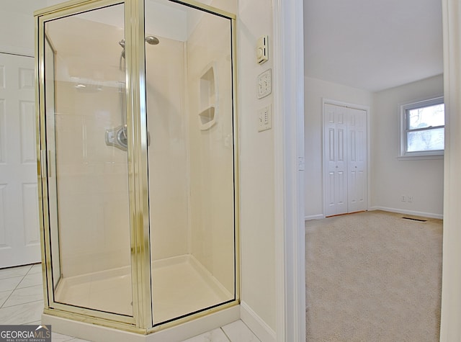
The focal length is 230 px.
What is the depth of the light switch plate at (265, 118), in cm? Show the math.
Edges: (265, 106), (265, 130)
Actual size ≈ 12.8 cm
Apparent size = 130 - 106 = 24 px
Distance from the camera = focal length * actual size / apparent size = 230 * 12.8 / 24 = 122.7 cm
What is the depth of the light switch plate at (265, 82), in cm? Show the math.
Edges: (264, 71), (264, 97)
Actual size ≈ 13.6 cm
Apparent size = 97 - 71 = 26 px
Distance from the camera = focal length * actual size / apparent size = 230 * 13.6 / 26 = 120.3 cm
